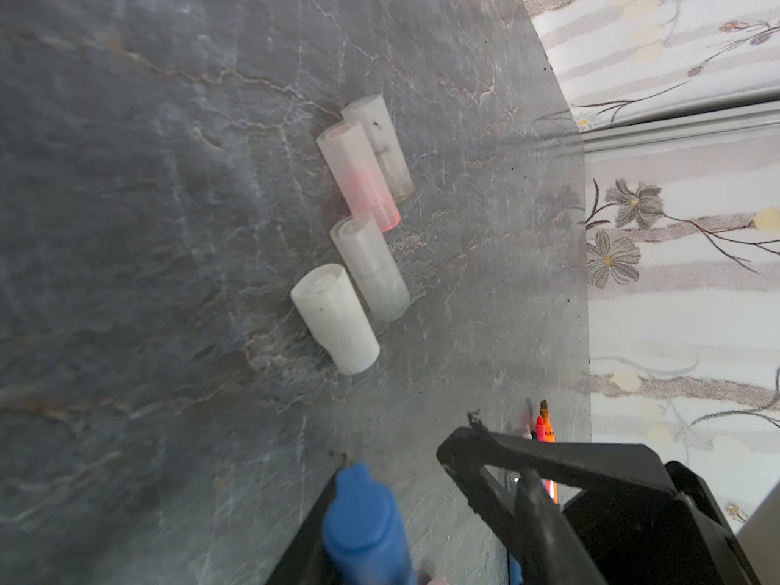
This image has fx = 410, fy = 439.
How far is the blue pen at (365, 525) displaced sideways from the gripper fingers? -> For the blue pen at (365, 525): 12 millimetres left.
